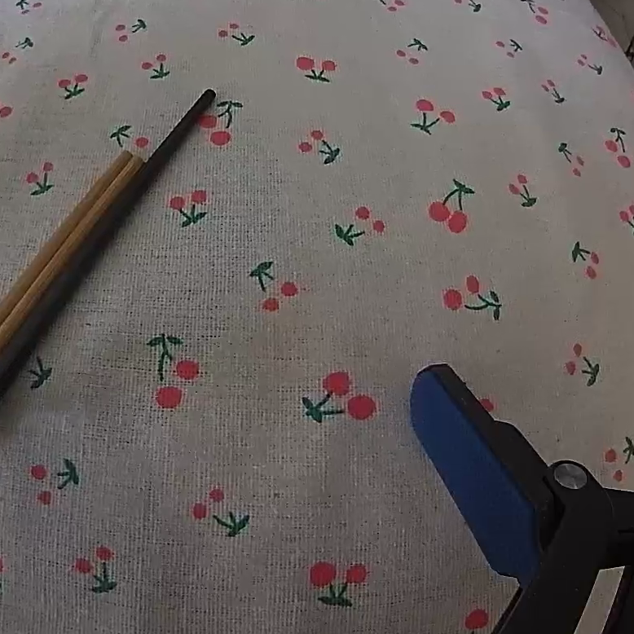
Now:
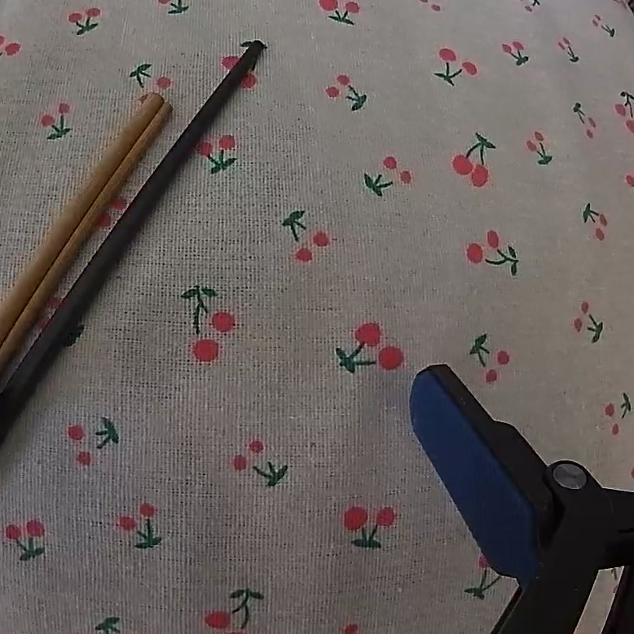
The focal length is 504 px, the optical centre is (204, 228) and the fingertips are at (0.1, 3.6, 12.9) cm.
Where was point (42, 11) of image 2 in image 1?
[35, 78]
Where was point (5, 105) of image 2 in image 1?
out of view
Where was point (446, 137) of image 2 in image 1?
[422, 185]
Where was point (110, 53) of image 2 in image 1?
[93, 116]
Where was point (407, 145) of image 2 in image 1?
[380, 195]
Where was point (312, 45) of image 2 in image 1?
[287, 103]
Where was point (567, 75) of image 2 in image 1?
[552, 116]
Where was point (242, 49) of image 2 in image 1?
[218, 108]
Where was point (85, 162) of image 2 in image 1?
[62, 216]
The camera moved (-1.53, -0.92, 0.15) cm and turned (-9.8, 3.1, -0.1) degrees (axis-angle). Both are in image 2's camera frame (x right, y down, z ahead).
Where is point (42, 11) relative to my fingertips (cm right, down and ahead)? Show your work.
In image 1: (35, 78)
Lens distortion: large, but it has little effect on this depth
With the camera's turn undone = (35, 78) rotated by (9.8, -3.1, 0.1) degrees = (-9, -27)
Disparity in x = -9 - 42 = -51 px
Pixels from centre = -9 - 204 = -213 px
Depth = (focal length · move right - pixels from centre · move ahead) / disparity = (504 · (-1.53) - (-213) · 0.15) / (-51) = (-771.12 - (-31.95)) / (-51) = -739.17 / (-51) = 14.5 cm
Right of the camera ≈ -5.2 cm
Down from the camera ≈ -7.0 cm
From the fingertips = (right, down, depth) - fingertips = (-5.2, -7.0, 14.5) - (0.1, 3.6, 12.9) = (-5.3, -10.6, 1.6) cm
Between the fingers? no
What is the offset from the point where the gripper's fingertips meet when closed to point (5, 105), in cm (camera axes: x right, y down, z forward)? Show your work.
In image 1: out of view, so can't triangulate
Estimated depth ≈ 14.0 cm
Right of the camera ≈ -6.0 cm
Down from the camera ≈ -3.7 cm
From the fingertips = (right, down, depth) - fingertips = (-6.0, -3.7, 14.0) - (0.1, 3.6, 12.9) = (-6.1, -7.3, 1.1) cm
Between the fingers? no
